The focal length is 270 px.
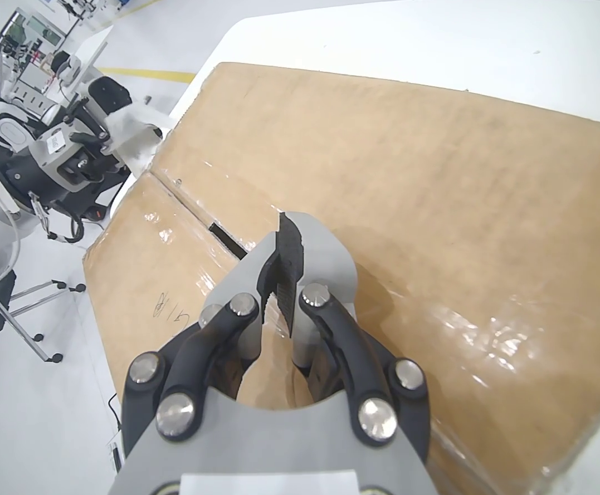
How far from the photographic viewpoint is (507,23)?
273 mm

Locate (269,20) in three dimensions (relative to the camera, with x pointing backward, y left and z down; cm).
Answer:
(-52.9, 6.7, -49.0)

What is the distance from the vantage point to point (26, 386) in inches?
67.67

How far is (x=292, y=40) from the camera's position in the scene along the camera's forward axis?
463mm

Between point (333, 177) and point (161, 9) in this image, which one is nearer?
point (333, 177)

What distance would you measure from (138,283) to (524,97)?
383 millimetres

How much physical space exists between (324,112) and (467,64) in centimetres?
26.0

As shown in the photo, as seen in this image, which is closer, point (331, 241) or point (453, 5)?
point (331, 241)

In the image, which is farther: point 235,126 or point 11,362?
point 11,362

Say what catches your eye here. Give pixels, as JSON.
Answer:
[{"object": "dark slit", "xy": [229, 240]}]

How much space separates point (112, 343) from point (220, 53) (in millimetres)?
679

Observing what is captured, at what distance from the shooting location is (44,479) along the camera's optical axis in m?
1.345

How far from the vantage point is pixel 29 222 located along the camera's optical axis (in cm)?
22.9

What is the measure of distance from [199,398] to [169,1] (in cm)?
479.5

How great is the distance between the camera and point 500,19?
0.278 metres

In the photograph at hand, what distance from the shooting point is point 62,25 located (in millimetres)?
4258

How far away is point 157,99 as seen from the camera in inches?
86.60

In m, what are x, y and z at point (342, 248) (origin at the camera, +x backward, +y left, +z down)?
(-0.099, -0.014, 0.000)
